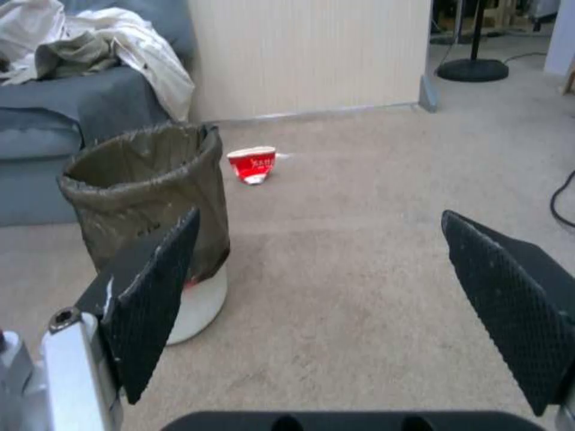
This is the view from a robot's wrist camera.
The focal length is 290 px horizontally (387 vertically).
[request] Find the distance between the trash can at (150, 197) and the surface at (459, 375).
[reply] 47.3 cm
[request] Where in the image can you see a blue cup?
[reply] I can't find the blue cup in this picture.
